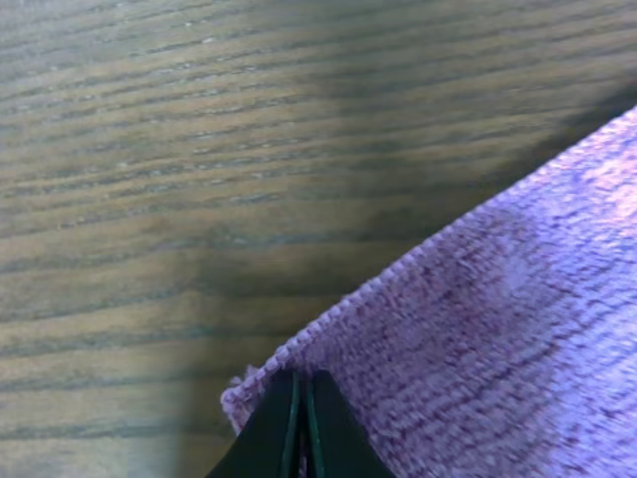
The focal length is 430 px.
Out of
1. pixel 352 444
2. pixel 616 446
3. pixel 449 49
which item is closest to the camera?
pixel 352 444

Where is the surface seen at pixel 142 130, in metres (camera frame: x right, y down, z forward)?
(-0.048, -0.030, 0.116)

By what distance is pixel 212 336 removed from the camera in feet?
0.339

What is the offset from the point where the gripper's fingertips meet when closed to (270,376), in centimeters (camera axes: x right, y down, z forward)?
(-0.6, -0.3, 0.3)

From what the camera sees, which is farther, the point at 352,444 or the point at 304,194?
the point at 304,194

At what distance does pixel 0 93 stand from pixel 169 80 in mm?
51

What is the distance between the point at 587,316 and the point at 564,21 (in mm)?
76

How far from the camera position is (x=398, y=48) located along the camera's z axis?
11.6 cm

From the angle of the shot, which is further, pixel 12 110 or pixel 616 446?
pixel 12 110

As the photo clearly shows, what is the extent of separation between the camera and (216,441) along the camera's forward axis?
9.8 centimetres

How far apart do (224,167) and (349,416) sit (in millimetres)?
69

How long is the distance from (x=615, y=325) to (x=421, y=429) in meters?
0.049

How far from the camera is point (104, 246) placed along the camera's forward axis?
0.109m

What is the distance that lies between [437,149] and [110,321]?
9.3 cm

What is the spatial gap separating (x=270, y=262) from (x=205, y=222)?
20 millimetres

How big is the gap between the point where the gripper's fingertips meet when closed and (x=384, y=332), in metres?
0.024

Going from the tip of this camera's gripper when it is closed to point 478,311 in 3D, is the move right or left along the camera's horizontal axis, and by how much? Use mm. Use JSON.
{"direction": "right", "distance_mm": 42}

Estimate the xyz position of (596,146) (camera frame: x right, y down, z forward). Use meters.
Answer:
(0.066, -0.022, 0.105)

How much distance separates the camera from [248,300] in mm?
104

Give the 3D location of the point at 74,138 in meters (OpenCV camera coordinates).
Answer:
(-0.068, -0.028, 0.116)

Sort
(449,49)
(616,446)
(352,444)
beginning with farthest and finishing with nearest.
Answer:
(449,49)
(616,446)
(352,444)

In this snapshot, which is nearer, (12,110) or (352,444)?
(352,444)

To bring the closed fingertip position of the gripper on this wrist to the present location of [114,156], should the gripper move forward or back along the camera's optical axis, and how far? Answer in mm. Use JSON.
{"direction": "forward", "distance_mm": 19}

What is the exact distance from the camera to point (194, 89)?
0.117 metres

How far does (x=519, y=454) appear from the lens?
95 millimetres

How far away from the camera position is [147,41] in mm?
121

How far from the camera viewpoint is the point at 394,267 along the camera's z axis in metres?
0.103
